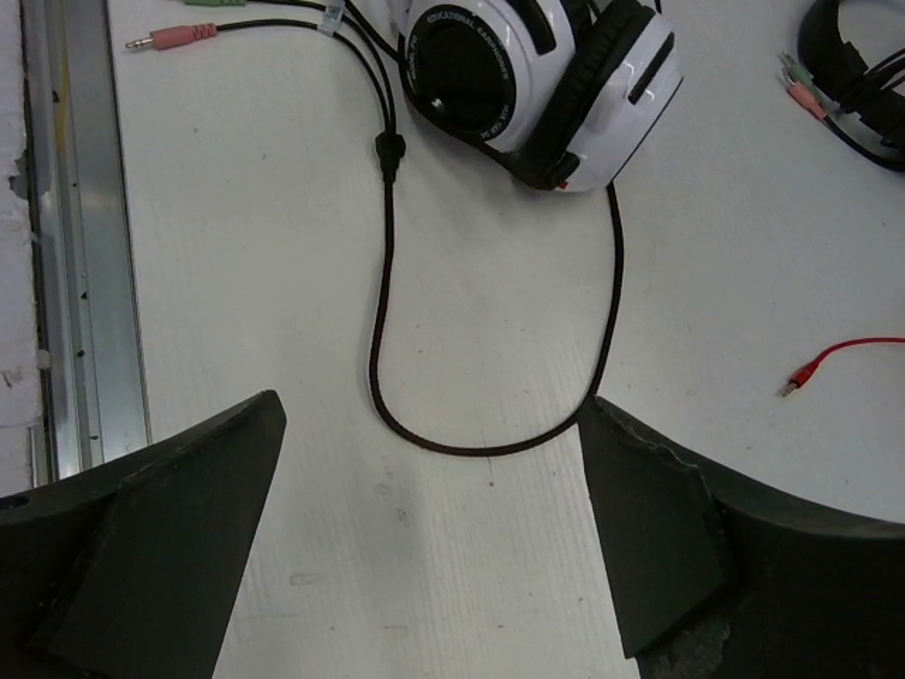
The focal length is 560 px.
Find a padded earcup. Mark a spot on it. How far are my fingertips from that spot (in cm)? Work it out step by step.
Where the fingertips would meet: at (429, 409), depth ~ 14.9 cm
Padded earcup: at (624, 20), depth ~ 24.6 cm
Forward = object depth - fingertip depth = 24.6 - 14.9 = 9.7 cm
Right of the fingertips ~ 8.3 cm
Down from the fingertips ~ -16.3 cm
Straight-line distance = sqrt(forward**2 + right**2 + down**2) = sqrt(9.7**2 + 8.3**2 + (-16.3)**2) = 20.7 cm
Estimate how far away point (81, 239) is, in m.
0.27
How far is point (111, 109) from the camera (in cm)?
28.7
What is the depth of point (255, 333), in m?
0.27
